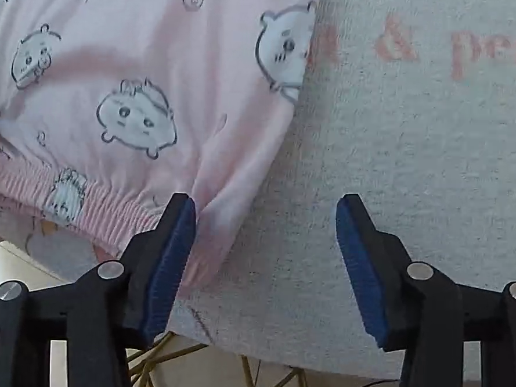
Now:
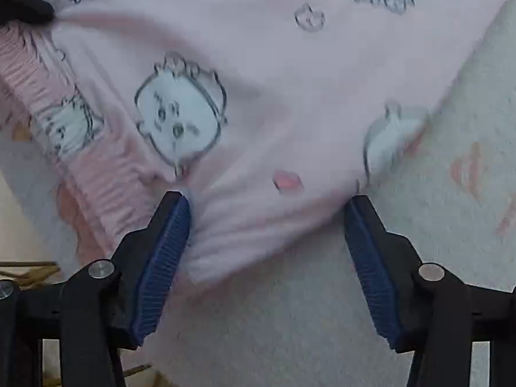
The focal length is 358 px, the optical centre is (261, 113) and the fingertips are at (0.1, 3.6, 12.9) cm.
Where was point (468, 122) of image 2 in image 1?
[371, 4]
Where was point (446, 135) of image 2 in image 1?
[356, 26]
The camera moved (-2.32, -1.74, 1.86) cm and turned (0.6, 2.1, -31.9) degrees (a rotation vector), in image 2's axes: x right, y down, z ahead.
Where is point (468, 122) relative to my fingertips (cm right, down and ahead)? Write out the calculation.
Match in image 1: (371, 4)
Lens distortion: too large to triangulate
Depth ≈ 12.2 cm
Right of the camera ≈ 8.0 cm
Down from the camera ≈ 0.3 cm
From the fingertips = (right, down, depth) − fingertips = (8.0, 0.3, 12.2) − (0.1, 3.6, 12.9) = (7.9, -3.3, -0.7) cm
Between the fingers? no
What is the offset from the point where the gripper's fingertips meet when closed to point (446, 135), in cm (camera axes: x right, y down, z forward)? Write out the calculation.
Match in image 1: (356, 26)
Lens distortion: too large to triangulate
Depth ≈ 12.2 cm
Right of the camera ≈ 7.0 cm
Down from the camera ≈ 0.8 cm
From the fingertips = (right, down, depth) − fingertips = (7.0, 0.8, 12.2) − (0.1, 3.6, 12.9) = (6.9, -2.8, -0.7) cm
Between the fingers? no
